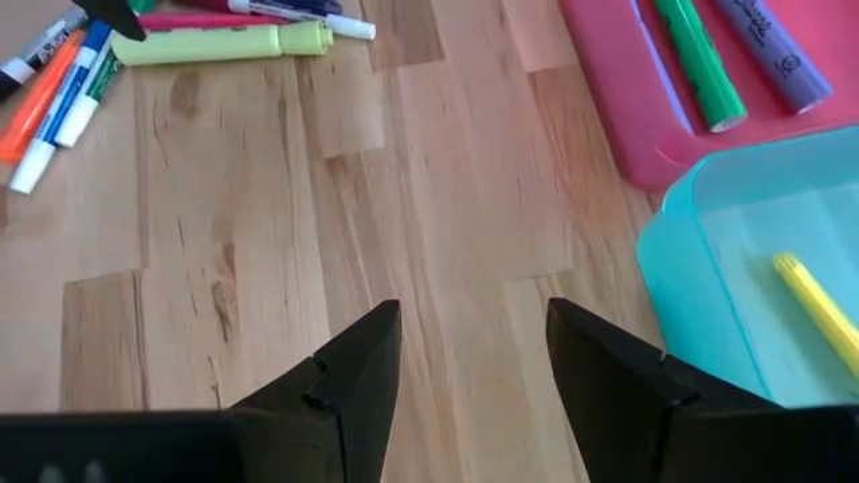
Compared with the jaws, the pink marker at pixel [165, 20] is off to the left.
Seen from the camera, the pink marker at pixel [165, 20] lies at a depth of 25.5 cm.
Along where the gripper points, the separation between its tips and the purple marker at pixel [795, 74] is 15.4 cm.
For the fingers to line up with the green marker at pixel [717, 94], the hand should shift 13.9 cm right.
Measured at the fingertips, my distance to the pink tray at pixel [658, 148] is 13.1 cm.
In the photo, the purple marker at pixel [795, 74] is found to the right of the gripper.
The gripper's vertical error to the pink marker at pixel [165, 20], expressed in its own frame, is 8.8 cm up.
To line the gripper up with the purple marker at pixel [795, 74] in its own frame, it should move 18.2 cm right and 5.8 cm up.
